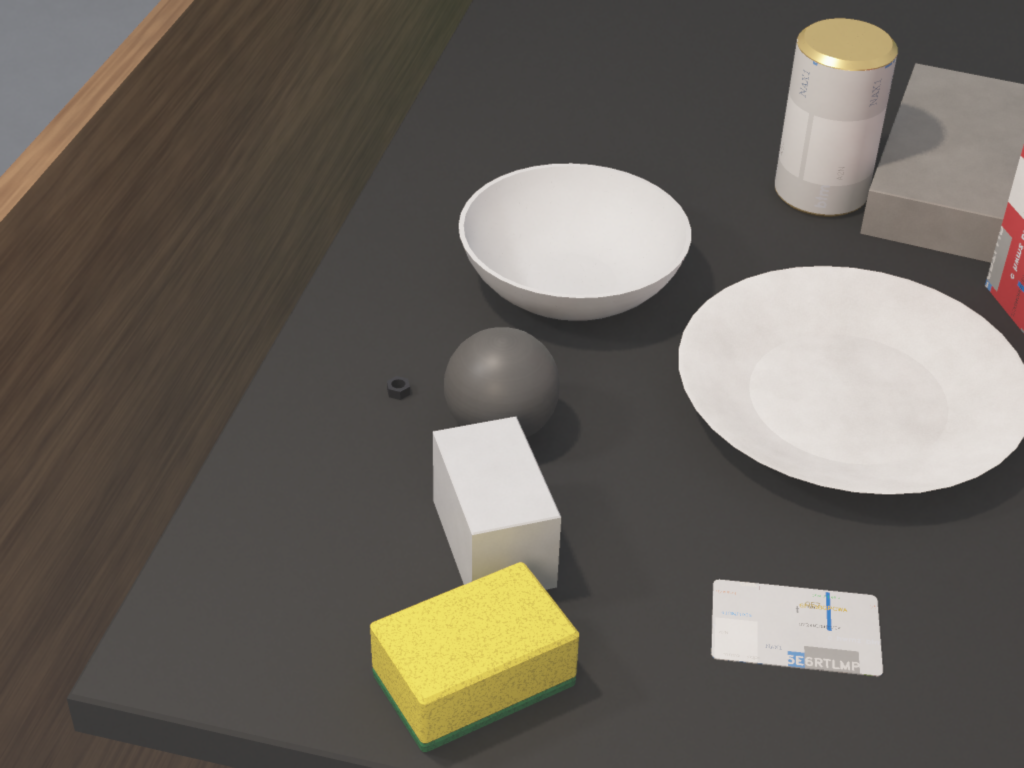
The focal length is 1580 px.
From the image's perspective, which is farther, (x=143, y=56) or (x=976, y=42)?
(x=976, y=42)

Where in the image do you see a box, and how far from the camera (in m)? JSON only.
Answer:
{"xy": [495, 501], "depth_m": 0.805}

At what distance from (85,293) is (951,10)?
2.603ft

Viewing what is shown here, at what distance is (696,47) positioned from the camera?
1.282 metres

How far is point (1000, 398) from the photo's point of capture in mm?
933

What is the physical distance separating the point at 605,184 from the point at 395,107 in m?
0.500

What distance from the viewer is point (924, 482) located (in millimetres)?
872

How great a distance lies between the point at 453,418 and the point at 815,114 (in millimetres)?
331

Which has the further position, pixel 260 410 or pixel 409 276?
pixel 409 276

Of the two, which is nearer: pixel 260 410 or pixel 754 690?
pixel 754 690

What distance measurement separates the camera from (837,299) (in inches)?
39.64

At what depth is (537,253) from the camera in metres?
1.053

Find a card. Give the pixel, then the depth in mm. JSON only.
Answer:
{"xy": [796, 628], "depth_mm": 815}

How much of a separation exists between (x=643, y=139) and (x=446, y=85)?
0.543 ft

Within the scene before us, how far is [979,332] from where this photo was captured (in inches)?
38.31

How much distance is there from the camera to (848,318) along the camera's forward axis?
3.285 ft

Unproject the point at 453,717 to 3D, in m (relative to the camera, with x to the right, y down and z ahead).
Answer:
(-0.028, 0.158, 0.746)

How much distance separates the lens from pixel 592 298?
3.120ft

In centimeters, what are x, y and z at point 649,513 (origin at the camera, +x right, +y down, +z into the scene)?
(7.6, 7.2, 87.7)
